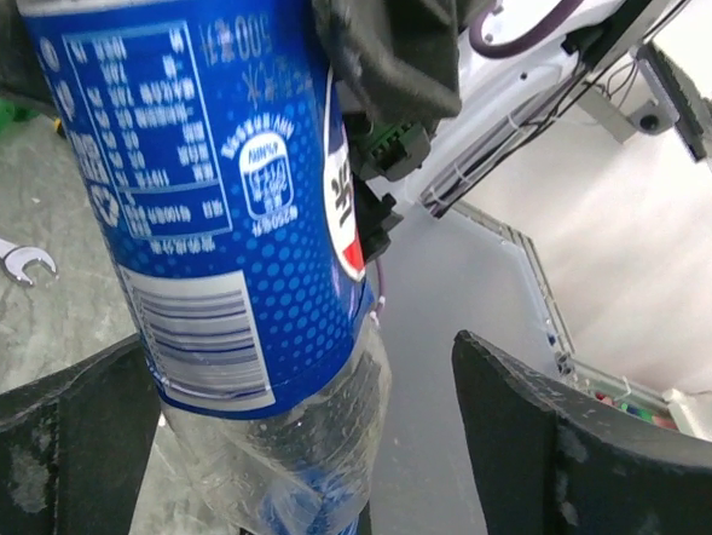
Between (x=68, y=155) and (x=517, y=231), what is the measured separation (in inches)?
32.16

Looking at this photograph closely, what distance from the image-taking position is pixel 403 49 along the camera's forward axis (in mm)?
132

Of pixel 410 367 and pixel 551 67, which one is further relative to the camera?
pixel 410 367

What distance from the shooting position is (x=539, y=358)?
0.790 meters

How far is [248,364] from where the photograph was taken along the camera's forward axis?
3.70 inches

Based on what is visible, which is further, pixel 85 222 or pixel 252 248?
pixel 85 222

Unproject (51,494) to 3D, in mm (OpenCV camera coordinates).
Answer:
(-51, 38, 83)

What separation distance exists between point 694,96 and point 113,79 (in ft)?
2.477

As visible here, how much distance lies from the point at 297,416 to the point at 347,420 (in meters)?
0.014

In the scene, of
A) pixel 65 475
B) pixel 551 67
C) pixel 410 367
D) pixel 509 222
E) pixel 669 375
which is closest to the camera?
pixel 65 475

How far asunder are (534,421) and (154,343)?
7.0cm

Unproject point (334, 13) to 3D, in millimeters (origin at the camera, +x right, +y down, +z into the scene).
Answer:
(-3, -35, 73)

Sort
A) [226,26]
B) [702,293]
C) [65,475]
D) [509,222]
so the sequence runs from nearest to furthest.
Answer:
[226,26] → [65,475] → [509,222] → [702,293]

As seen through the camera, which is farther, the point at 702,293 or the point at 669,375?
the point at 669,375

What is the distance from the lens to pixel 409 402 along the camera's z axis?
558 millimetres

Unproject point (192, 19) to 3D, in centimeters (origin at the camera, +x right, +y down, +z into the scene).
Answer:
(-2.1, -3.1, 6.5)

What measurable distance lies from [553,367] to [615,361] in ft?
2.526

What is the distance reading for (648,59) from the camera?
1.970 feet

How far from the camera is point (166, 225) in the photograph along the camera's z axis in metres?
0.078

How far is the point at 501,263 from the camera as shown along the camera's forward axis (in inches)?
35.78

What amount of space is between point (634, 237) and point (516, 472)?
1.173m

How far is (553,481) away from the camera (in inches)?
3.28

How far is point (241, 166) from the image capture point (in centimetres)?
7.6
